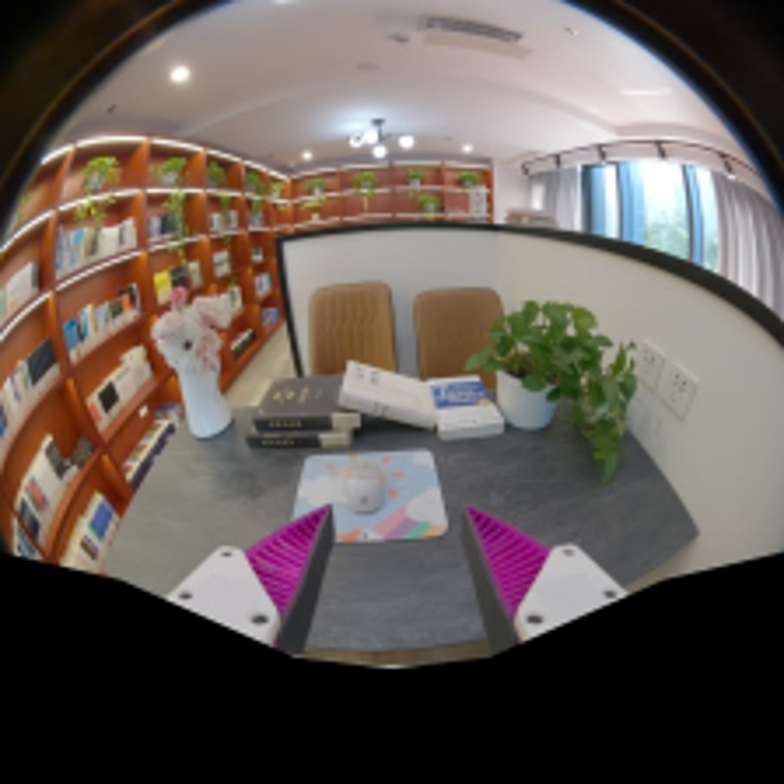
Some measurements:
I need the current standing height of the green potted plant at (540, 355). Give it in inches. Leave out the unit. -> 10.9
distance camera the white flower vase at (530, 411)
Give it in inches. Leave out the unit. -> 23.7
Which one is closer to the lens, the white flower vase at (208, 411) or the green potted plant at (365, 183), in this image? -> white flower vase
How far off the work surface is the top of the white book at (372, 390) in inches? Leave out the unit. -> 4.3
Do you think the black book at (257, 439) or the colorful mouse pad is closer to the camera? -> colorful mouse pad
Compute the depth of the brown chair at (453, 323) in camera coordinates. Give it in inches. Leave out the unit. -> 48.3
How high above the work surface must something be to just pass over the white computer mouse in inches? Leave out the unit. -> 1.2
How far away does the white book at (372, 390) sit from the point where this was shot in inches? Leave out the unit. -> 25.2
